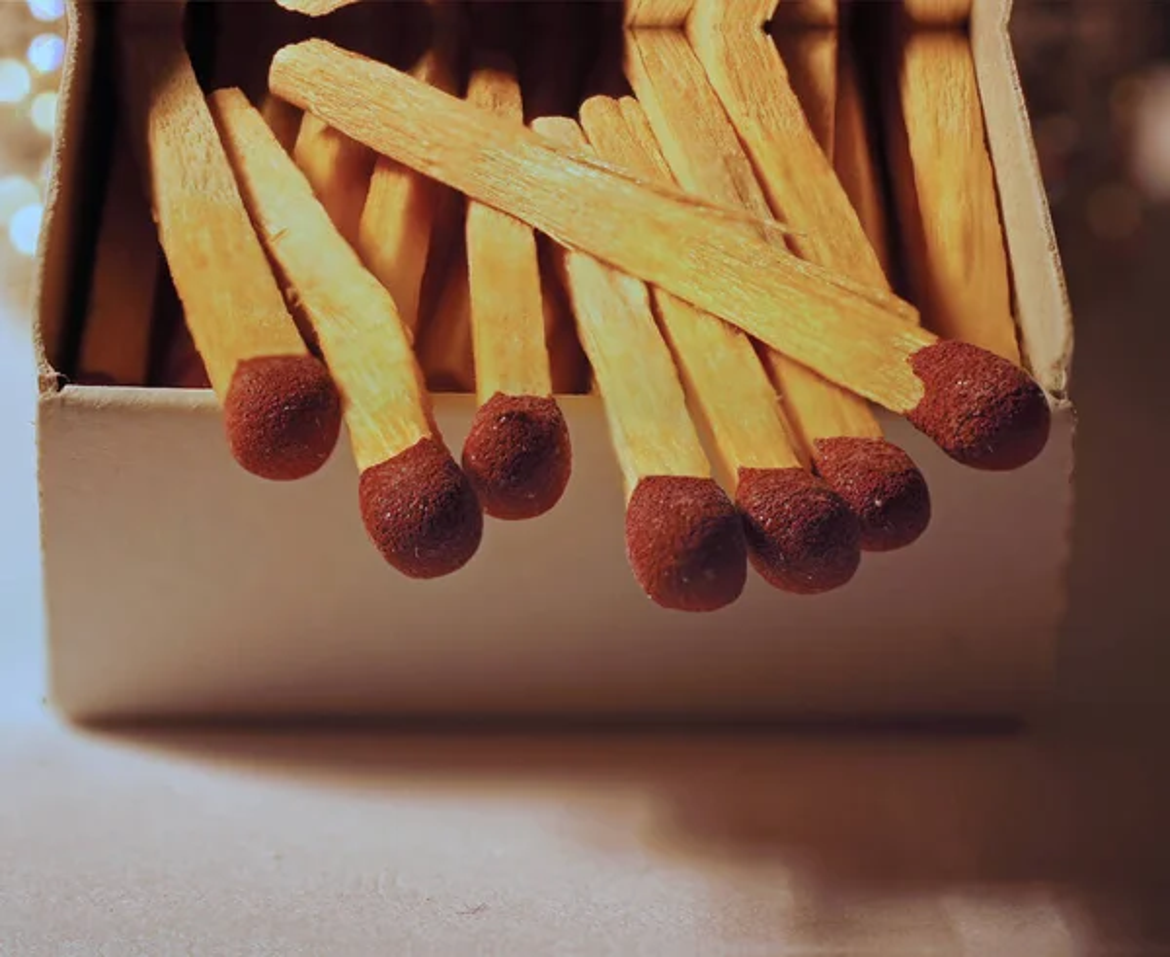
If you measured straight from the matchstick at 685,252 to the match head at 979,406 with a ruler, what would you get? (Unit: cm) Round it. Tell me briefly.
Roughly 1 cm.
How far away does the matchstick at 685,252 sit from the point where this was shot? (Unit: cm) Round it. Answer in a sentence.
The camera is 7 cm from the matchstick at 685,252.
